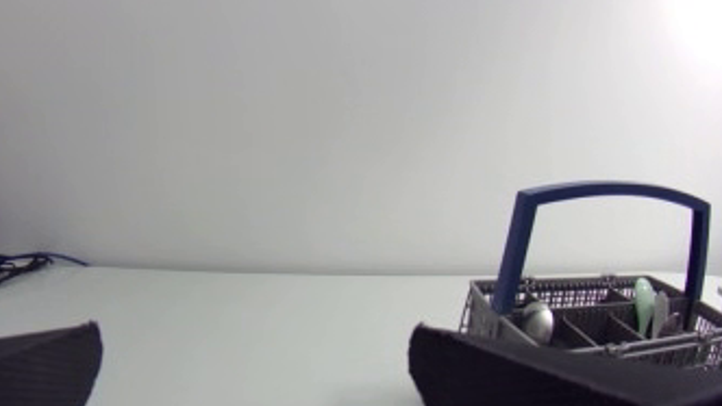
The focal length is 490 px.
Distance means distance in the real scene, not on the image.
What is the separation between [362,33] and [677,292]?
0.583 meters

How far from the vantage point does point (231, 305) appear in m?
0.637

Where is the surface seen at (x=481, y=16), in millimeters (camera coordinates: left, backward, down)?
(-215, -781, -312)

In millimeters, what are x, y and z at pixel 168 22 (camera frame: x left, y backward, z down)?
(295, -706, -293)

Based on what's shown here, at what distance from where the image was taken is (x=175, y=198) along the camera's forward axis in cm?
75.9

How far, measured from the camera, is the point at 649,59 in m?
0.847

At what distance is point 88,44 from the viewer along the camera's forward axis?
2.260 feet

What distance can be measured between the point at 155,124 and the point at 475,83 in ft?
1.738

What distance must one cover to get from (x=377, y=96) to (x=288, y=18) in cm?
18.8

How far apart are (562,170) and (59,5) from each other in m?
0.923

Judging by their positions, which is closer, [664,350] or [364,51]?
[664,350]

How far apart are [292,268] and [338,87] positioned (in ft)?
0.996

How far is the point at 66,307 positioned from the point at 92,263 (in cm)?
20.5

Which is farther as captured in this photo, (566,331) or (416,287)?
(416,287)

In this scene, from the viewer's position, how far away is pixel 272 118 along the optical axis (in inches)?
29.92

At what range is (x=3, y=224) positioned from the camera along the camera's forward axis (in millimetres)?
714

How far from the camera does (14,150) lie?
697 mm

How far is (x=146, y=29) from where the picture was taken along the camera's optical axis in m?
0.702

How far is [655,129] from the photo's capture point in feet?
2.867

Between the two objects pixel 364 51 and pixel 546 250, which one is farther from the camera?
pixel 546 250

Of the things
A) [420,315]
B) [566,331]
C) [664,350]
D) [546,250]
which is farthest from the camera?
[546,250]

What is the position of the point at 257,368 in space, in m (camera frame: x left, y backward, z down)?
(0.101, -0.475, 0.169)

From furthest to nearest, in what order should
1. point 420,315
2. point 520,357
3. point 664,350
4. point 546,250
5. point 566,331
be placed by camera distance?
point 546,250, point 420,315, point 566,331, point 664,350, point 520,357
